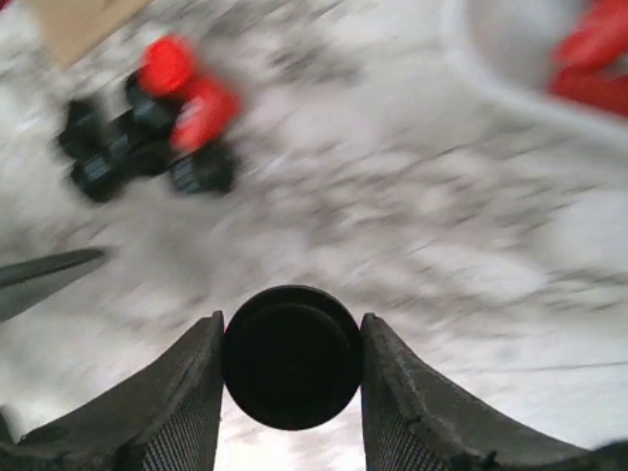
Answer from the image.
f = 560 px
Can you estimate how far the surface at (513,239) is from the surface at (396,250)? -> ~66 millimetres
Can you tell how far the surface at (224,427) is from the camera? -> ~359 millimetres
From this vantage point, how far off is the surface at (396,250)? -> ~335 millimetres
Say the depth of the surface at (461,31). -> ~271 millimetres
what is distance of the surface at (323,124) to the camera -> ~361 millimetres
